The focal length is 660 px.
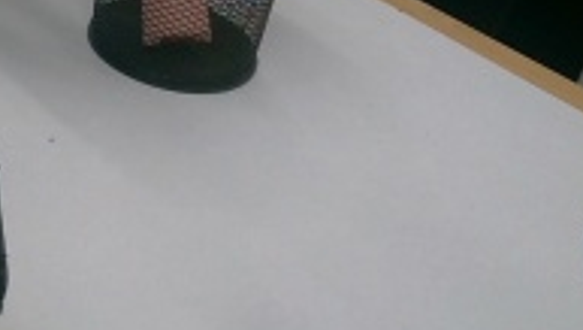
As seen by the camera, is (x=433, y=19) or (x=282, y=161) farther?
(x=433, y=19)

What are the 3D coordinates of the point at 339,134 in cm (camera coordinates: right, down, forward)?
(2.1, -1.4, 29.9)

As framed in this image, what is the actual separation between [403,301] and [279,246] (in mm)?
45

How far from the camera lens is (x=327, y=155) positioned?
0.28 m

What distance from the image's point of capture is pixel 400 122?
32.5 centimetres

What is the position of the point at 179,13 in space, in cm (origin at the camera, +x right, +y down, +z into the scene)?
(-4.7, -6.3, 26.7)

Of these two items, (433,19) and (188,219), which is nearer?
(188,219)

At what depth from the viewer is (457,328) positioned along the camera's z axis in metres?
0.22

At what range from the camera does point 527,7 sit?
167.0 centimetres

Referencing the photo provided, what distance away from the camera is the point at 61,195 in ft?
0.71

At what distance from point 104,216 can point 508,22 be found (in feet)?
5.33

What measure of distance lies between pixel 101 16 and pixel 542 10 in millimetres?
1586

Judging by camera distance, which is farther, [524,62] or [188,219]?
[524,62]

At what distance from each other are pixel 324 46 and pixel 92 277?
0.710 feet

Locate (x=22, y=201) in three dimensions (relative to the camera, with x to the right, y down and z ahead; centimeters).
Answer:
(-8.7, 1.2, 20.8)

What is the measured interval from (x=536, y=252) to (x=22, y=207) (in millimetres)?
196

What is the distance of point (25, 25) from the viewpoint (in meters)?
0.29

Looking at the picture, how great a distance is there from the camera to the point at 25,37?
0.28 metres

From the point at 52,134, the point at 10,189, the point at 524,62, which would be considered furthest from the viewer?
the point at 524,62

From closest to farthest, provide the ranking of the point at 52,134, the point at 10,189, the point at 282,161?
the point at 10,189 → the point at 52,134 → the point at 282,161

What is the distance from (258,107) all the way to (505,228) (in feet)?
0.38

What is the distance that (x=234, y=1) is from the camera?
272 mm

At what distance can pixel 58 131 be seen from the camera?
241mm
